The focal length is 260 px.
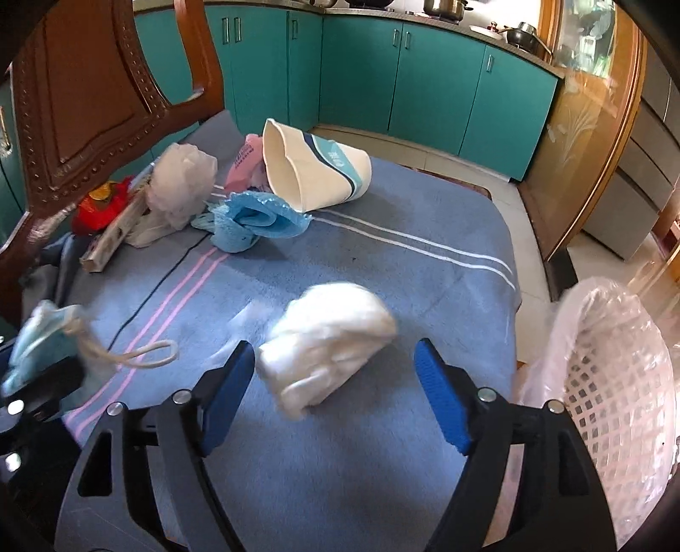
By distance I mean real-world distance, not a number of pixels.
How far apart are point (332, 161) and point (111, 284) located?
0.226 metres

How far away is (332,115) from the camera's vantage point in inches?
52.55

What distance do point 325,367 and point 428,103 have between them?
145.1 centimetres

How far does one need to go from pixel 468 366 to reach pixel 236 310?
15.2 centimetres

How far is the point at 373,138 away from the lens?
1.372 m

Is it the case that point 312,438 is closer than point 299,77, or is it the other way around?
point 312,438

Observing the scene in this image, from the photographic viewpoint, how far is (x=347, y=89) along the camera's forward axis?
3.858 feet

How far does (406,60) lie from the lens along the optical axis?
37.24 inches

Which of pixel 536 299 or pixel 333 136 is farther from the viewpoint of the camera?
pixel 333 136

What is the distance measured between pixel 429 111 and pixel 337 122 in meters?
0.544

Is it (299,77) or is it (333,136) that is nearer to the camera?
(299,77)

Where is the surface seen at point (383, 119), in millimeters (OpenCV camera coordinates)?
(262, -871, 1254)

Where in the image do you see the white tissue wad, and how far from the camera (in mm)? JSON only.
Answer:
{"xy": [327, 340], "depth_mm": 95}

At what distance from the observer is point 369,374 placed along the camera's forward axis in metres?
0.138

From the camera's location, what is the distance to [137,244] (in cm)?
19.5

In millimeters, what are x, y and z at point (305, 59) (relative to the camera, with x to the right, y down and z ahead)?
(-151, -1055, 945)

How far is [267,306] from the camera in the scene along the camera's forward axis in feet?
0.546

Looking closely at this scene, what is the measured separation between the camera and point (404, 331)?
156 mm
